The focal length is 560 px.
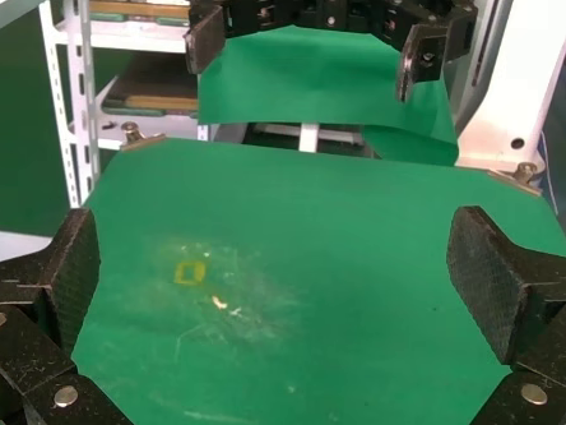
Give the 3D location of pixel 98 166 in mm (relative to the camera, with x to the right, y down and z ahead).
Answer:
(-249, -62, 728)

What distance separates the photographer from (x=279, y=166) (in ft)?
2.63

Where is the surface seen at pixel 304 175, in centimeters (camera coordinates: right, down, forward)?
(2.8, -5.3, 78.6)

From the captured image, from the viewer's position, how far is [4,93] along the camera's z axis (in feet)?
8.95

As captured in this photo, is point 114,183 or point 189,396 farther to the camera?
point 114,183

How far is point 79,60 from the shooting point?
652 millimetres

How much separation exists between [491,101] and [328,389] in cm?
173.6

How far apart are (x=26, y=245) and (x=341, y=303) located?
1.552 ft

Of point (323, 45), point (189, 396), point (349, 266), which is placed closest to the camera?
point (189, 396)

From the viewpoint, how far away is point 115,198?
2.260 ft

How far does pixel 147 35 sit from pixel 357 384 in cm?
131.3

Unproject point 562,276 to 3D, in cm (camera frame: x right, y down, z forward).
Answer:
(6.1, 1.4, 12.8)

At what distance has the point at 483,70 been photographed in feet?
6.38

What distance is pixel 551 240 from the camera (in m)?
0.72

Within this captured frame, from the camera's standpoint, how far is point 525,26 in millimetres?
1853

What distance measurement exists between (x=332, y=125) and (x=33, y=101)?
186.9 cm

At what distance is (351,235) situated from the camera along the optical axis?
68.4cm

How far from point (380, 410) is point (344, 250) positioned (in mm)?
210

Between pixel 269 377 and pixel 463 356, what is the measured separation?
19.0 centimetres

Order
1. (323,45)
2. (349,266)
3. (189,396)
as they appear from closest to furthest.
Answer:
(189,396)
(349,266)
(323,45)

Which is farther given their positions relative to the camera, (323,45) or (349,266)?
(323,45)

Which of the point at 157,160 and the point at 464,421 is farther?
the point at 157,160

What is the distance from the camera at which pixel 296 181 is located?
771 mm
